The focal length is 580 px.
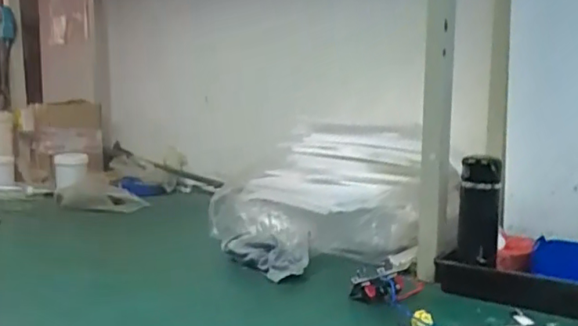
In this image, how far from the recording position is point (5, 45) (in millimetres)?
2086

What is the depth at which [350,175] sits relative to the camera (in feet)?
4.44

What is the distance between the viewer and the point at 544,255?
1110 mm

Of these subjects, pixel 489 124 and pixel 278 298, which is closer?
pixel 278 298

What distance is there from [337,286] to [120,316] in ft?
1.44

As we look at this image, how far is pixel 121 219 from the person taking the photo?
186.8 centimetres

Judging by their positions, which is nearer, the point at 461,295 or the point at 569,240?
the point at 461,295

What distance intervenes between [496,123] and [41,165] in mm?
1716

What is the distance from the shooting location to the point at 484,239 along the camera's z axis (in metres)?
1.05

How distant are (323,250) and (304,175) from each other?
218 millimetres

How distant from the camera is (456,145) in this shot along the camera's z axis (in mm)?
1164

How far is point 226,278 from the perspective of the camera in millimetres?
1254

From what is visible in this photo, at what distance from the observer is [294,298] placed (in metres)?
1.09

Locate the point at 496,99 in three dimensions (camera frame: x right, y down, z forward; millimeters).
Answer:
(493, -150, 1371)

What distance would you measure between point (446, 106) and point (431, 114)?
0.135 feet

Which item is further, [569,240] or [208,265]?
[208,265]

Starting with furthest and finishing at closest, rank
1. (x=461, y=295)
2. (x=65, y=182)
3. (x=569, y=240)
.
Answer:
(x=65, y=182)
(x=569, y=240)
(x=461, y=295)

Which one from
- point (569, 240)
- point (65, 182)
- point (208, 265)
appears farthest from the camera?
point (65, 182)

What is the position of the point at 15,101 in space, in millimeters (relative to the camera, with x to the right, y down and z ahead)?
(-1024, -230, 2163)

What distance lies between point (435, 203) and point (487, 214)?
124mm

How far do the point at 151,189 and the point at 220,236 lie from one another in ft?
2.64

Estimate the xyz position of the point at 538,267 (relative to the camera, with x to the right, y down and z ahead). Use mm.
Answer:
(465, 195, 1078)

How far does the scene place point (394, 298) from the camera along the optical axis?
1.03 meters
